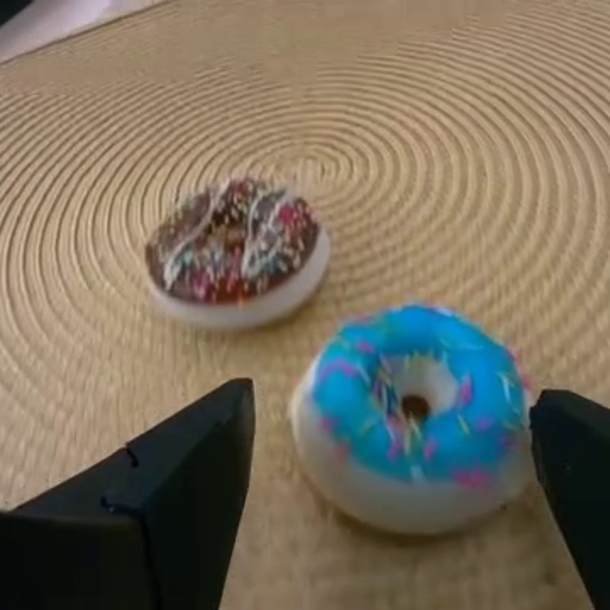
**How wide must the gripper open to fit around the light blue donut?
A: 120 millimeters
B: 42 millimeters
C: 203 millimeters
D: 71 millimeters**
B

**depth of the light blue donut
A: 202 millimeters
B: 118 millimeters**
B

